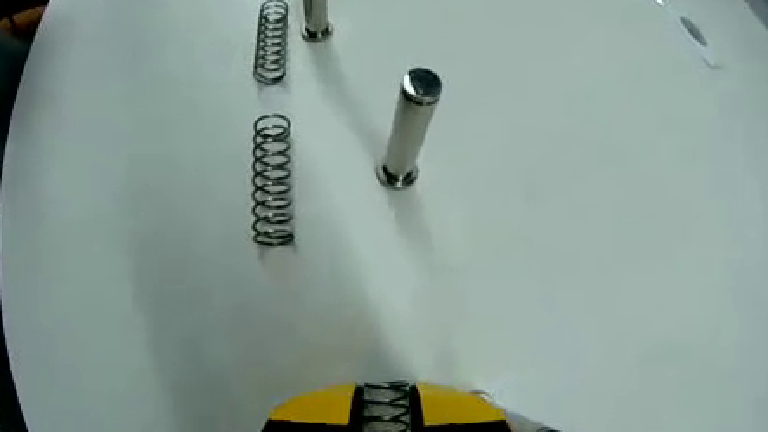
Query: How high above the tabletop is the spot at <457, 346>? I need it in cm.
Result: 0.0 centimeters
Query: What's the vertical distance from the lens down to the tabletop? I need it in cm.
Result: 13.5 centimeters
